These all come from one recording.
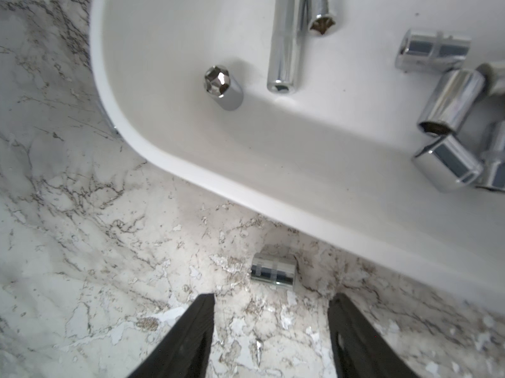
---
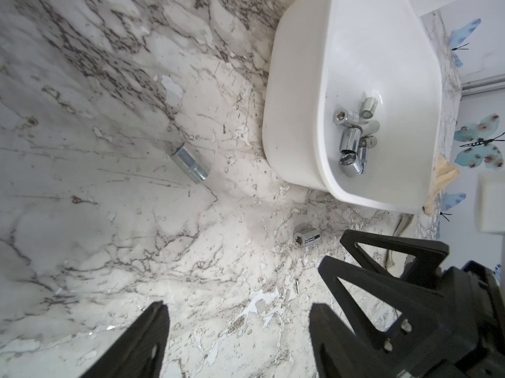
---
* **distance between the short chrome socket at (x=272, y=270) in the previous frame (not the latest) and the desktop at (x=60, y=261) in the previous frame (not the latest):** 0.171 m
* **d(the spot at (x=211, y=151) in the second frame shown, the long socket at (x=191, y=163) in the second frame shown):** 0.026 m
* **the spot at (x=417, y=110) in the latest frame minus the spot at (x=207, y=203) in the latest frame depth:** 0.130 m
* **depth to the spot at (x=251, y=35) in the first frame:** 0.130 m
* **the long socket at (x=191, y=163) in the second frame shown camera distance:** 0.132 m
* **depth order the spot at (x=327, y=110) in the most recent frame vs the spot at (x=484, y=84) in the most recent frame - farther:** the spot at (x=484, y=84) in the most recent frame
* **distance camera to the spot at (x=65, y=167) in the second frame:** 0.102 m
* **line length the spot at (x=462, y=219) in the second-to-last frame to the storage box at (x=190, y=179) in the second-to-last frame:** 0.132 m
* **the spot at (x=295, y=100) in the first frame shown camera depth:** 0.124 m
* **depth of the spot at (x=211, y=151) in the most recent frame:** 0.155 m
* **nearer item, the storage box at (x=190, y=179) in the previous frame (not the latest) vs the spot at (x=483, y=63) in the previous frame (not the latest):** the storage box at (x=190, y=179) in the previous frame (not the latest)
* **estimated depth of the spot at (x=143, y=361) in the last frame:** 0.073 m
